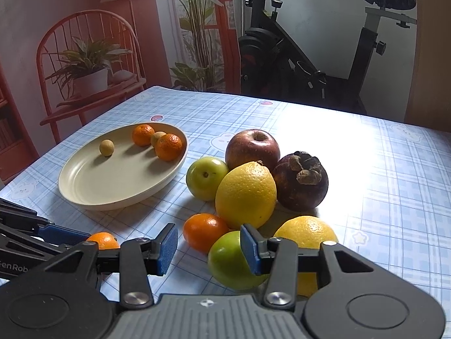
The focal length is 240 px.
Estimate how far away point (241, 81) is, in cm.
126.8
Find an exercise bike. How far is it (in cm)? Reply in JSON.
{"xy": [276, 70], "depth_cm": 108.5}
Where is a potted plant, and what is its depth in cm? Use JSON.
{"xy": [87, 66], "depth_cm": 77.2}
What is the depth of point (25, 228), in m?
0.17
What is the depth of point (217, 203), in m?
0.22
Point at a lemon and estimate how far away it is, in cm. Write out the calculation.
Pixel: (245, 194)
Opposite edges: (215, 198), (276, 193)
Size in the image = sqrt((276 - 215)^2 + (198 - 193)^2) = 61 px
True size: about 5.6 cm
Depth = focal length * true size / size in the image = 240 * 5.6 / 61 = 22.0 cm
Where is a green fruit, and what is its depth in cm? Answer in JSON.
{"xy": [227, 264], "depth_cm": 16.4}
